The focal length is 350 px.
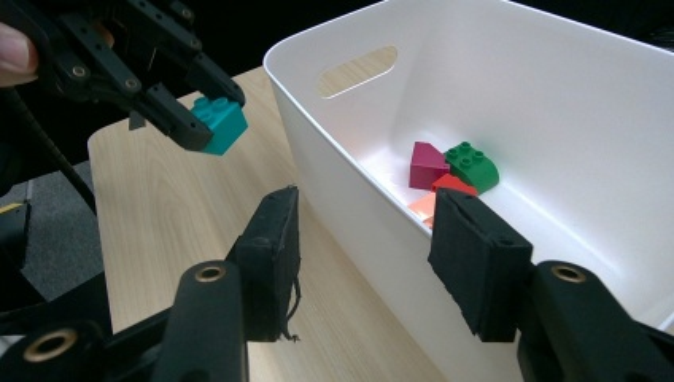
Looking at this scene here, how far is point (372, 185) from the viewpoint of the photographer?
14.8cm

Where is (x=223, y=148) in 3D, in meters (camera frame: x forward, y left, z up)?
(0.217, 0.071, 0.026)

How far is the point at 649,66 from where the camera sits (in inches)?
7.68

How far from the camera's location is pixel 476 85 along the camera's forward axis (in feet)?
0.987

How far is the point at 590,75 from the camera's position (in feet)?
0.732

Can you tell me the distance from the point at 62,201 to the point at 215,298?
5.026 ft

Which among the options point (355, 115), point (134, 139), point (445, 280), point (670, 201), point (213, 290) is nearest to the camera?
point (213, 290)

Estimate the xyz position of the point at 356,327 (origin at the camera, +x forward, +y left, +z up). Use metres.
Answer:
(0.254, -0.015, -0.100)

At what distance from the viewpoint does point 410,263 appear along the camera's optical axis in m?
0.161

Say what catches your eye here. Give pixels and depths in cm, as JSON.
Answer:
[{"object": "brick", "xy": [216, 121], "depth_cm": 20.9}]

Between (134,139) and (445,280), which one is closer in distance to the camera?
(445,280)

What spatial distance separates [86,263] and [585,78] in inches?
50.50

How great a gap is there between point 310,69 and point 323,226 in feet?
0.447

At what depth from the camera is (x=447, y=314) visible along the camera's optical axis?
0.151 meters

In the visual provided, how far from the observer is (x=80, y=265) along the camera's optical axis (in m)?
1.051

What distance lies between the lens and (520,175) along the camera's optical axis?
30.6cm

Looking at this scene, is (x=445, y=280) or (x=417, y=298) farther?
(x=417, y=298)
